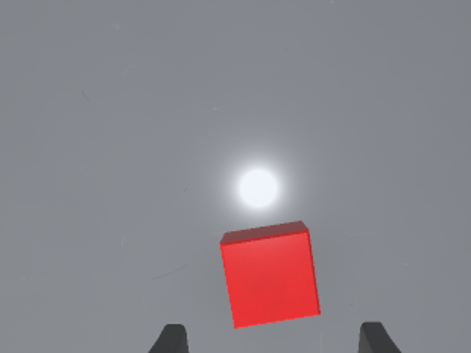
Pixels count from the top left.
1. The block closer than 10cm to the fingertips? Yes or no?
Yes
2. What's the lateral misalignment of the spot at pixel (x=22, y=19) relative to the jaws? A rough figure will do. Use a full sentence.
For the fingers to line up with the spot at pixel (x=22, y=19), the hand should shift 12cm to the left.
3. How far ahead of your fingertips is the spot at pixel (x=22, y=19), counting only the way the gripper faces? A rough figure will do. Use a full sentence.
The along-axis distance from the fingertips to the spot at pixel (x=22, y=19) works out to 11cm.
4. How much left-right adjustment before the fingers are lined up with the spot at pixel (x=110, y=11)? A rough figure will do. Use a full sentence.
The lateral shift required before the jaws line up with the spot at pixel (x=110, y=11) is 8cm to the left.
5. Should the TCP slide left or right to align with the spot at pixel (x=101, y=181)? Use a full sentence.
To reach the spot at pixel (x=101, y=181), the hand has to go left.
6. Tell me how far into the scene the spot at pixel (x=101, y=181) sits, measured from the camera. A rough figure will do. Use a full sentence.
Along the camera's viewing axis, the spot at pixel (x=101, y=181) is 18cm out.
